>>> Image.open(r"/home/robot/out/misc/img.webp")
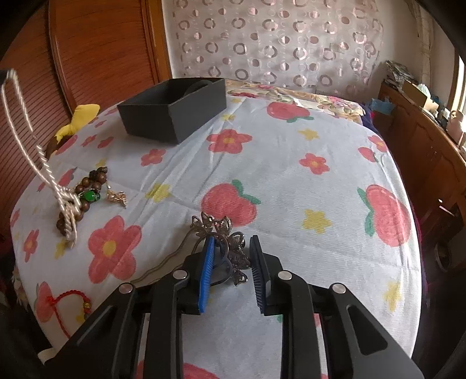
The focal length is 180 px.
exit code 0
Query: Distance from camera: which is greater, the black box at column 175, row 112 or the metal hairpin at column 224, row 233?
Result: The black box
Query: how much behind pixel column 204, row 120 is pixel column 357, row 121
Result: 552mm
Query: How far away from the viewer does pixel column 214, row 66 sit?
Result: 1705mm
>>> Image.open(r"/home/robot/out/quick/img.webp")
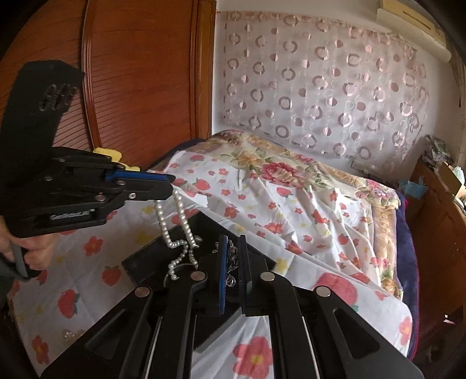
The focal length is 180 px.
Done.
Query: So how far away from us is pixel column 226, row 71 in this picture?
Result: 1738mm
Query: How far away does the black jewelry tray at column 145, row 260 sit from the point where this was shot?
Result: 198mm
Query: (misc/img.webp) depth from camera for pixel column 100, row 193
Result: 175mm
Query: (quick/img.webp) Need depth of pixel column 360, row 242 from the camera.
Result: 566mm
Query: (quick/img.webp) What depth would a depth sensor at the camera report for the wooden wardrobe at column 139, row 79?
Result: 688mm
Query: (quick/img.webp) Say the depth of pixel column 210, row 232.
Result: 239mm
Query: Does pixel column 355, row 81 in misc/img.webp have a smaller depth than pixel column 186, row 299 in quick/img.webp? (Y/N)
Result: N
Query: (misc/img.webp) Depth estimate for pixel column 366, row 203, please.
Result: 149mm
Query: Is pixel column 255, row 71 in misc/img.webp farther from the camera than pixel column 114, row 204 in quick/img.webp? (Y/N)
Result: Y
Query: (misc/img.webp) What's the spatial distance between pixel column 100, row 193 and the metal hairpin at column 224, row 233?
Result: 164mm
